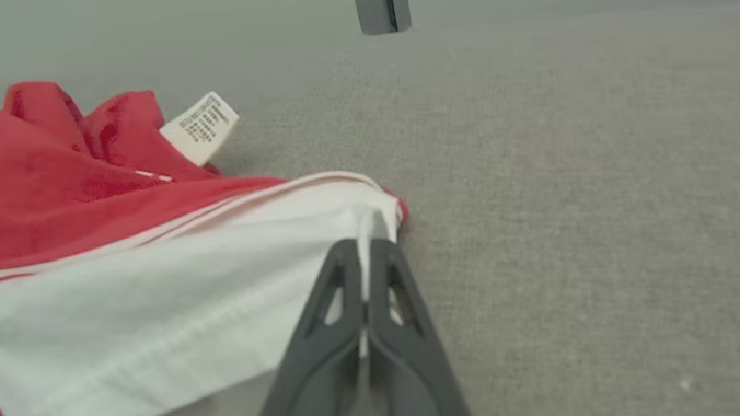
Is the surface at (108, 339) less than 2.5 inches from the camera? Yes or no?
no
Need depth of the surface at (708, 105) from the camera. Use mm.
228 millimetres
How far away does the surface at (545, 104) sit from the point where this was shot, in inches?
9.9 inches
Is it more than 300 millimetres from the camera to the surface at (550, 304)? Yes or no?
no
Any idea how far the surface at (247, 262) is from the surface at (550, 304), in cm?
9.3 centimetres
